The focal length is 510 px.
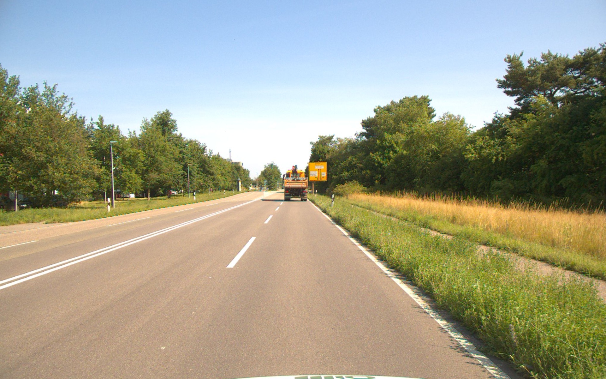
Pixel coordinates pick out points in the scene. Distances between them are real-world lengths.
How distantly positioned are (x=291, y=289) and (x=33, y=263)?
5784mm

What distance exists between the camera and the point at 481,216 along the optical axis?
1916 cm

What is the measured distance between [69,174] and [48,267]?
107 ft

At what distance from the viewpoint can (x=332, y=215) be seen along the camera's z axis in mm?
25981

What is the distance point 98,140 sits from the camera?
5476cm

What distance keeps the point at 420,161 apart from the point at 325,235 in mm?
46577

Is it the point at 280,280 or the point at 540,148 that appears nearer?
the point at 280,280

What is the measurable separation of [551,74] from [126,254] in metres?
47.6

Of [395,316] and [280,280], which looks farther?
[280,280]

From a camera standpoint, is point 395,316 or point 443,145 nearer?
point 395,316

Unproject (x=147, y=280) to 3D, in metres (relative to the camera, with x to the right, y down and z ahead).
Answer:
(-2.57, 1.44, 8.19)

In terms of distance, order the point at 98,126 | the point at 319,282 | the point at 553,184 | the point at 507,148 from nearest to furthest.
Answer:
the point at 319,282 < the point at 553,184 < the point at 507,148 < the point at 98,126

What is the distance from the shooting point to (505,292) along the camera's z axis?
5.68 metres

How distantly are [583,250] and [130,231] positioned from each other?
13.6m

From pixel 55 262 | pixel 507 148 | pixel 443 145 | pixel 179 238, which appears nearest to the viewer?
pixel 55 262

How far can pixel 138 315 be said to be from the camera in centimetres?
602

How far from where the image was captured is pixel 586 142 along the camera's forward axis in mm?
37924

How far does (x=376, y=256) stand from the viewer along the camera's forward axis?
1149 cm

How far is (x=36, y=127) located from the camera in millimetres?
38630

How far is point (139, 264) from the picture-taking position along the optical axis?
9.77 metres

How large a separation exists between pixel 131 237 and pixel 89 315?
9.65m

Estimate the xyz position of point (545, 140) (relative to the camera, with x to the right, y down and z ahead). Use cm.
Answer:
(1940, -356, 4158)

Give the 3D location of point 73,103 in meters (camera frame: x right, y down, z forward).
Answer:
(-19.49, -6.54, 42.34)
